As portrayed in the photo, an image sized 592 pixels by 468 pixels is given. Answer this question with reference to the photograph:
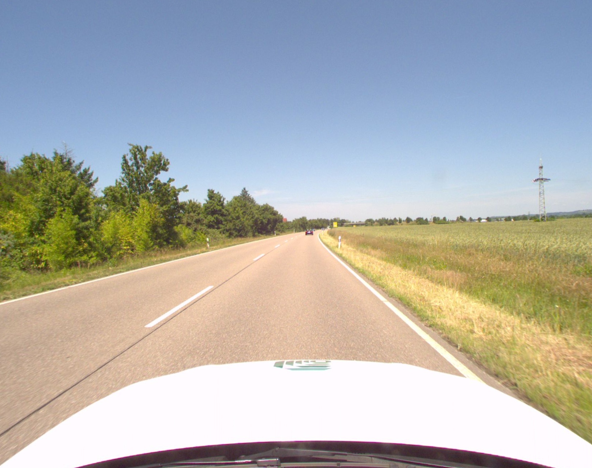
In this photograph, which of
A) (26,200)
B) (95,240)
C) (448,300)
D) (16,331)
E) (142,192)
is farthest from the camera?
(142,192)

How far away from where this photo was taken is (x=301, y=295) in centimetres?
808

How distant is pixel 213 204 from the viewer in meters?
46.9

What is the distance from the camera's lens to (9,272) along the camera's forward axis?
43.1ft

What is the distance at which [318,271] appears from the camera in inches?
493

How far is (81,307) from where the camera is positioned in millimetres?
7118

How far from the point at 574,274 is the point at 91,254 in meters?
18.9

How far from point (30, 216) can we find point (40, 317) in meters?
12.4

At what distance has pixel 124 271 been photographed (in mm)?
13267

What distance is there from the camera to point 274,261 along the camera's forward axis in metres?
16.3

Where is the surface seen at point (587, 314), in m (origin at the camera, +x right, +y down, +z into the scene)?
(4.60, 1.25, 5.56)

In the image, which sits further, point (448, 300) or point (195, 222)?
point (195, 222)

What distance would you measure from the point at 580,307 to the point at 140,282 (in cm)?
1036

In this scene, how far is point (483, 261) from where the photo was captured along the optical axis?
37.5 ft

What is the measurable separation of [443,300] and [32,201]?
62.4 feet

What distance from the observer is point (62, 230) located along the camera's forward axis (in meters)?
15.6

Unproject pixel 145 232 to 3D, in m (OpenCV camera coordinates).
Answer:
(-10.20, -0.10, 23.90)

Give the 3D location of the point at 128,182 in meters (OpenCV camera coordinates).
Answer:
(-12.56, -3.84, 26.22)

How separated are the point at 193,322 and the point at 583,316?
241 inches

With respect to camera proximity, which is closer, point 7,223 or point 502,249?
point 502,249

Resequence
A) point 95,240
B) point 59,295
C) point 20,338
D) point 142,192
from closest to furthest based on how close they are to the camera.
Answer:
point 20,338 → point 59,295 → point 95,240 → point 142,192

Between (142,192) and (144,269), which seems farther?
(142,192)

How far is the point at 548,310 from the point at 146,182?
27705 millimetres
